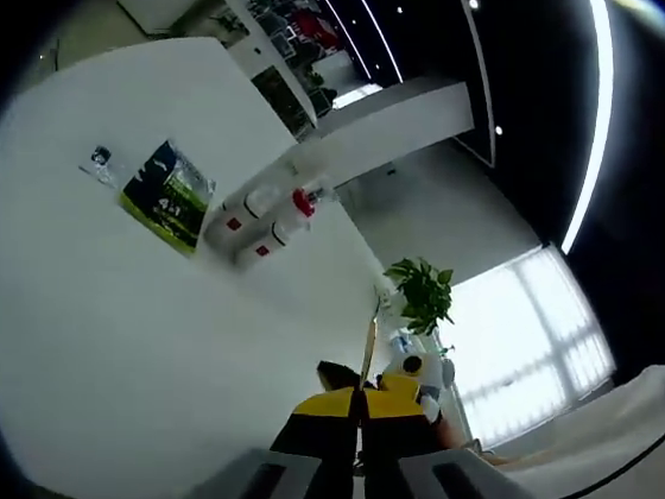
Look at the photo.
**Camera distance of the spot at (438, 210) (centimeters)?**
297.6 centimeters.

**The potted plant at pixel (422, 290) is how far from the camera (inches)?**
42.0 inches.

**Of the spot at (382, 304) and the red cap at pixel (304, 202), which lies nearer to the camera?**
The red cap at pixel (304, 202).

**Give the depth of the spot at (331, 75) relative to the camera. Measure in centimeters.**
517.0 centimeters.

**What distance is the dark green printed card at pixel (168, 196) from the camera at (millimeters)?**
260 millimeters.

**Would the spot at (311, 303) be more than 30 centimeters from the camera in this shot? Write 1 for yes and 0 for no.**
1

